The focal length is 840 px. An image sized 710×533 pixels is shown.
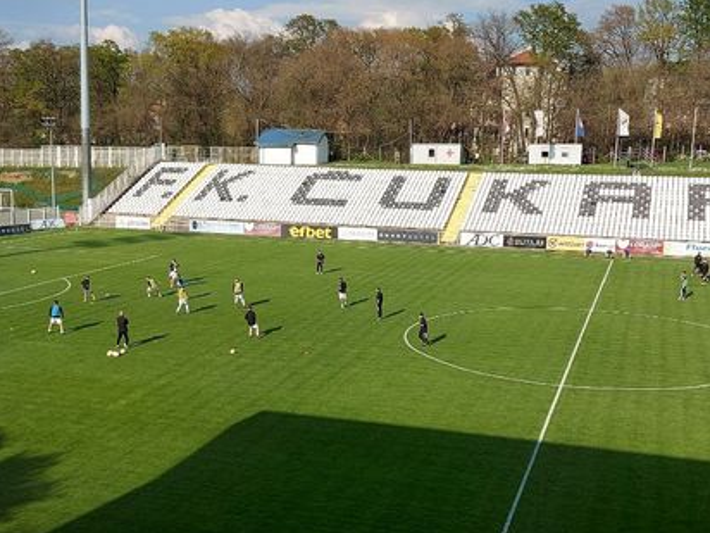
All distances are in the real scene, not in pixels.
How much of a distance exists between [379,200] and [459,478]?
5329cm

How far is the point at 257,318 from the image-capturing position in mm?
36817

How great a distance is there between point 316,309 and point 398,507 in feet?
69.5

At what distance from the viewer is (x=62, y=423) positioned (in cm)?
2359

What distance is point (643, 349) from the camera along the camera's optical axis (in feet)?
107

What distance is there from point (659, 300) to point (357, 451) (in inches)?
1026

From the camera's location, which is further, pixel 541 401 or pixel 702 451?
pixel 541 401

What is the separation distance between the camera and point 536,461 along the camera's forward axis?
21219mm

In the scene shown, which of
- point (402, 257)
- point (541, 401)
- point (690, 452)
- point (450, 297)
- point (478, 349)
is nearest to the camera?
point (690, 452)

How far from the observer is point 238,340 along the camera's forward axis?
1300 inches

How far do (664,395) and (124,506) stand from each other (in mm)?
17148

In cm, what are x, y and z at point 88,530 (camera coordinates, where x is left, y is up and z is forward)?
(549, -544, 1727)

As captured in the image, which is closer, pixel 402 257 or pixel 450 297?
pixel 450 297

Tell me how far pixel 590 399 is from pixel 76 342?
1925 cm

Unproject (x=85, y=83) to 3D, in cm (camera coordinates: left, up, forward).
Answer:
(2232, 1511, 6958)

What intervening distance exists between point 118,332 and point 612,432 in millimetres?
19517

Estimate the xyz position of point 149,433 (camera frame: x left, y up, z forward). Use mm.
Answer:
(5609, -4555, 22826)

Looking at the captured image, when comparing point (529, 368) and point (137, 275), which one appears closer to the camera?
point (529, 368)

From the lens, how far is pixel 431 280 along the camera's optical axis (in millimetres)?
48004

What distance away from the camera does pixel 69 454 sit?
21352 millimetres

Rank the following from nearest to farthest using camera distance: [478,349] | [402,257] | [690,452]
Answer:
1. [690,452]
2. [478,349]
3. [402,257]

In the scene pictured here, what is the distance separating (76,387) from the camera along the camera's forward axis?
2683 centimetres

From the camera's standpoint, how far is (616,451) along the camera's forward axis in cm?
2197
